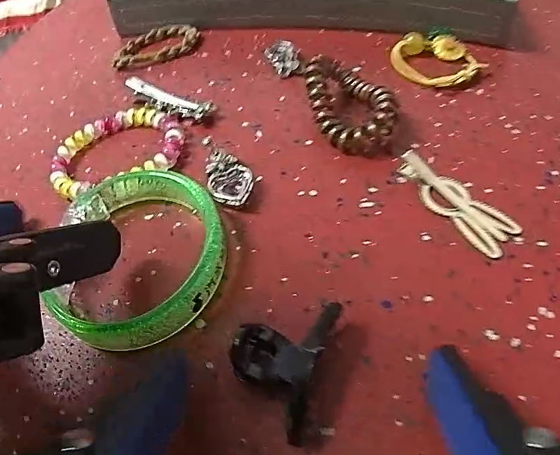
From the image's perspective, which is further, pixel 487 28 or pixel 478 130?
pixel 487 28

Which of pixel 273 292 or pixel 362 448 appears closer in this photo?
pixel 362 448

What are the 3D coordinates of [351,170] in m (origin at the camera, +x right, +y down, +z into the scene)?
(0.030, -0.024, 0.180)

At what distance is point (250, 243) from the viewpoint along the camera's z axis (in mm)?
163

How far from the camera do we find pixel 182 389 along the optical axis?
4.09 inches

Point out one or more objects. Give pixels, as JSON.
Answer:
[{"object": "bangle", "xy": [214, 249]}]

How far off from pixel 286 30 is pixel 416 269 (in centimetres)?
19.9

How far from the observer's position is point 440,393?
10.0cm

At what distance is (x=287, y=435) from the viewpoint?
11.5 centimetres

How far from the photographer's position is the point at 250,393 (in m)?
0.13

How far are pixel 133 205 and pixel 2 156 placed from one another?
0.13m

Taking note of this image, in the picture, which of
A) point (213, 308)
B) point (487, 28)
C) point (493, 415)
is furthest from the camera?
point (487, 28)

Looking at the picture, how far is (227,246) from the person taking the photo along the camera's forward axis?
0.16 meters

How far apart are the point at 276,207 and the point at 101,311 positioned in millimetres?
81

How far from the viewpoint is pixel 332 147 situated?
0.19m

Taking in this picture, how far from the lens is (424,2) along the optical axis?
23.1 centimetres

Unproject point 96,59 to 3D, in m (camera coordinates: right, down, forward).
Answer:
(-0.140, -0.128, 0.285)

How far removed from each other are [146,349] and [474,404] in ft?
0.35
